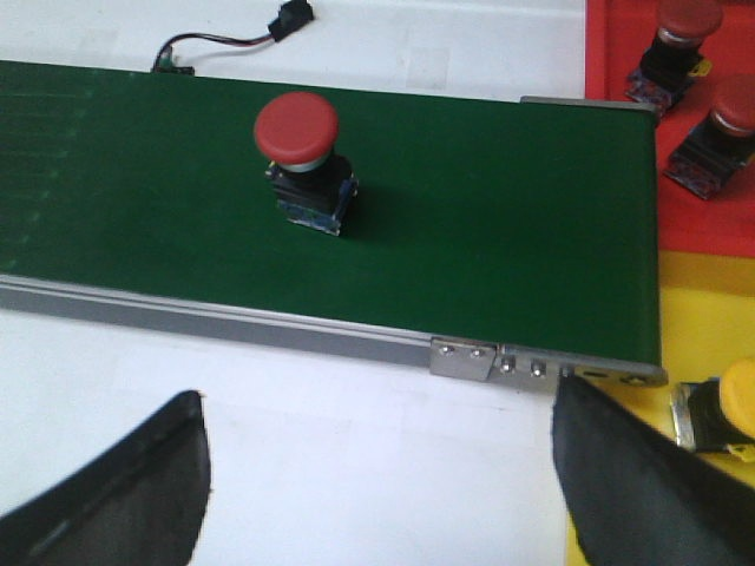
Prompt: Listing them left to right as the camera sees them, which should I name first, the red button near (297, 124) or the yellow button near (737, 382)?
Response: the red button

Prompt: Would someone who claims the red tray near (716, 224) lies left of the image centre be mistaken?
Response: yes

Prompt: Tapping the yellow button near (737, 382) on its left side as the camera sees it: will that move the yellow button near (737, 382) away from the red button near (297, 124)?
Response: yes

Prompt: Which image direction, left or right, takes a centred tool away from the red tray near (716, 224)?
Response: left

